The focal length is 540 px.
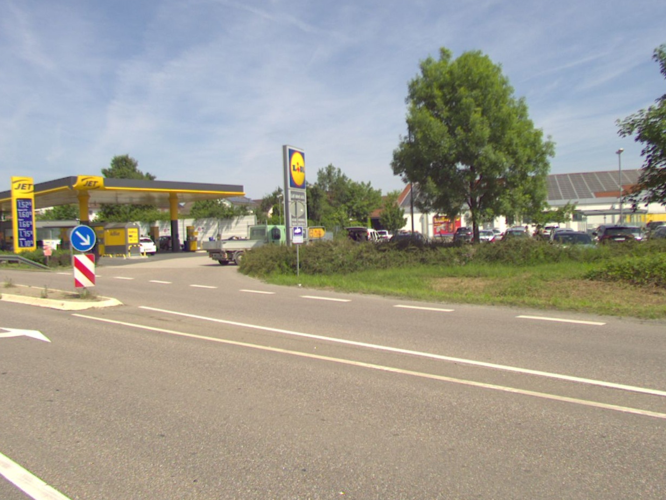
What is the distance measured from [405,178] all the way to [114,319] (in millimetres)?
12956

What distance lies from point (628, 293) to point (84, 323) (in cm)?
1242

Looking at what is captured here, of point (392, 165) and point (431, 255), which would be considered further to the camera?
point (392, 165)

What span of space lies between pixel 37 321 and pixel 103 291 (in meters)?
7.41

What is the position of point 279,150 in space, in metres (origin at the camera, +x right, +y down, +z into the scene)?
(-2.67, -4.85, 26.86)

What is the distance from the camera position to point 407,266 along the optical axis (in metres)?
19.3

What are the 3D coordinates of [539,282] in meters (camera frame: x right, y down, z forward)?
(5.68, 0.87, 14.88)

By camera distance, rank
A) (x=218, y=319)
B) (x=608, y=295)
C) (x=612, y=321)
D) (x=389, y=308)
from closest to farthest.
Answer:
(x=612, y=321) < (x=218, y=319) < (x=389, y=308) < (x=608, y=295)

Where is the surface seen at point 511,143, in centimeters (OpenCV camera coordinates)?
(606, -350, 1823)

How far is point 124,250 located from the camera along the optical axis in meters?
39.7

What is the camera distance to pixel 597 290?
13719 mm

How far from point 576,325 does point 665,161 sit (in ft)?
50.2

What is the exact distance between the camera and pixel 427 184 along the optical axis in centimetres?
2206

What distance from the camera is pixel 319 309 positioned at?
1210cm

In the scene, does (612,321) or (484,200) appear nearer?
(612,321)

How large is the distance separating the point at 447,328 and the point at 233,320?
160 inches

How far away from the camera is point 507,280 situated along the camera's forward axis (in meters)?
15.9

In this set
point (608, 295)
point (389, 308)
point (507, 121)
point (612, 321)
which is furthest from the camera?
point (507, 121)

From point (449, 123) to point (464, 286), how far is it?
18.7 feet

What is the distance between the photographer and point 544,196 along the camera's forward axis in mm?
19702

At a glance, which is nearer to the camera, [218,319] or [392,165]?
[218,319]

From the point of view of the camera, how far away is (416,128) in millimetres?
19160

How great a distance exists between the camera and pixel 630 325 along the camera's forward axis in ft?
29.9
